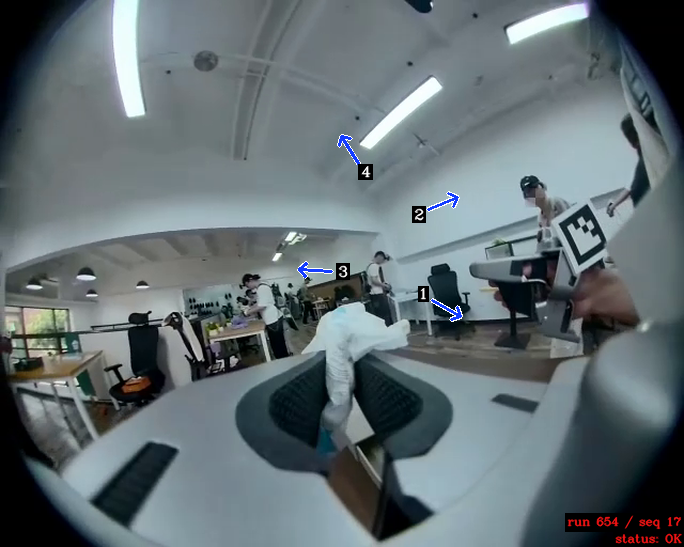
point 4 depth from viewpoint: 7 ft
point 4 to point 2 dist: 7 ft
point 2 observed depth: 7 ft
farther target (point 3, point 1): point 3
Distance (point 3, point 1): 16 ft
